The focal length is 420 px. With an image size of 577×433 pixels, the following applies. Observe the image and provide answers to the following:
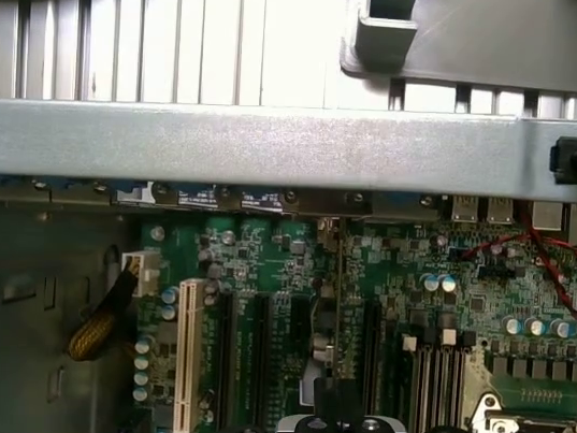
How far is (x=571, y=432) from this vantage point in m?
0.221

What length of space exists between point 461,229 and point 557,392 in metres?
0.105

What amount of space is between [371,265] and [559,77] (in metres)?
0.155

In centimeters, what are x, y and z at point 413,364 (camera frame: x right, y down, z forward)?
(6.1, 7.3, 20.3)

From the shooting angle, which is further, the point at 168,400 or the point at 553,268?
the point at 168,400

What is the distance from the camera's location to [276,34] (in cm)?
26.3

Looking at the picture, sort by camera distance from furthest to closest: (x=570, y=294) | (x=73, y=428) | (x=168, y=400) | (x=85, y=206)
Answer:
(x=168, y=400) → (x=570, y=294) → (x=73, y=428) → (x=85, y=206)

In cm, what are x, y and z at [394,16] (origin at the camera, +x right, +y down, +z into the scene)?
(5.9, -11.1, 23.6)

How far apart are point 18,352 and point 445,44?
0.266 meters

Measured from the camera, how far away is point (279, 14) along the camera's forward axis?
10.37 inches

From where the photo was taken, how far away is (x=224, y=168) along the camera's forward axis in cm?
9.0

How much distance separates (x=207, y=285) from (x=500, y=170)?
18.1cm

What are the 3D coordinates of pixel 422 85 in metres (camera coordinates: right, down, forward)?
(0.081, -0.079, 0.254)

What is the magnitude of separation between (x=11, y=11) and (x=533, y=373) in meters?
0.386

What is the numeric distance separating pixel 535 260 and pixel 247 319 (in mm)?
164

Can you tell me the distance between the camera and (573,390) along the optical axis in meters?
0.223

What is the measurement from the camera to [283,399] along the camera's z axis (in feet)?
0.790

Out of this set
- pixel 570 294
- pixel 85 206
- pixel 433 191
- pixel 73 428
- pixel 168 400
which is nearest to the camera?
pixel 433 191

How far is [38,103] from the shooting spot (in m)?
0.094

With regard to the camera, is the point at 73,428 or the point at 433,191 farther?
the point at 73,428

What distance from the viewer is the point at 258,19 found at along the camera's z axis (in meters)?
0.264

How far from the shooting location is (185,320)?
233 mm

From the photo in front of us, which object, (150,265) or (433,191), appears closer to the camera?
(433,191)
